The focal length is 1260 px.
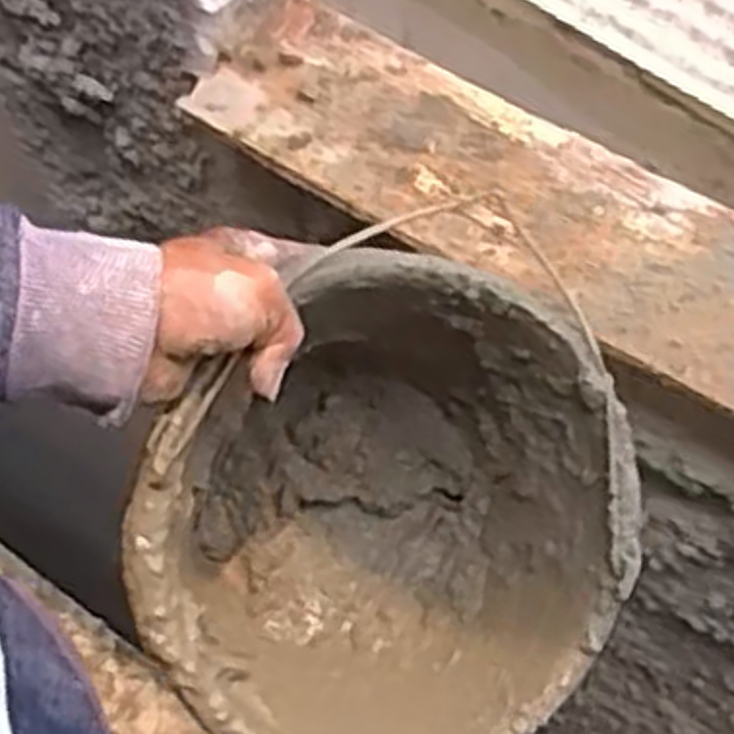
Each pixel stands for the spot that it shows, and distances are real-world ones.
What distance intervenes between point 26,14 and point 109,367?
443 millimetres

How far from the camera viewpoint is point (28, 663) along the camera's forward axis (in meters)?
0.555

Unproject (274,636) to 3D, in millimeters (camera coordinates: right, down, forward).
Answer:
(-51, 150, 702)

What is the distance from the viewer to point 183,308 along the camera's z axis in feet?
1.700

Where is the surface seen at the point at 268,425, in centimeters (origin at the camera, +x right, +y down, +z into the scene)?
(-5.6, 3.4, 72.6)

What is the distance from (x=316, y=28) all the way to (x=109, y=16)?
129 millimetres

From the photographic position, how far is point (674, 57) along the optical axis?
6.821ft

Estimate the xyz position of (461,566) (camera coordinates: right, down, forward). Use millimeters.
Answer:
(54, 113, 709)

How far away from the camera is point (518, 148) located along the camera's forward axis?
2.453ft

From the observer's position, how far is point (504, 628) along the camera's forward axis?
65.2 centimetres

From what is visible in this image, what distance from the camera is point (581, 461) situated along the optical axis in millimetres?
629

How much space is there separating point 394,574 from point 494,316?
191 millimetres

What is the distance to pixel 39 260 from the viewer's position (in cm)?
50.2

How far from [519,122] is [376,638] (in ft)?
1.030

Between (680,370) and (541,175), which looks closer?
(680,370)

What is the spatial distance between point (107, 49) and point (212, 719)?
47.7 centimetres

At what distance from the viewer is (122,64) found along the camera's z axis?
2.796ft

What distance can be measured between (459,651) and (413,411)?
0.465ft

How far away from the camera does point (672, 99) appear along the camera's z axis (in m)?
2.084
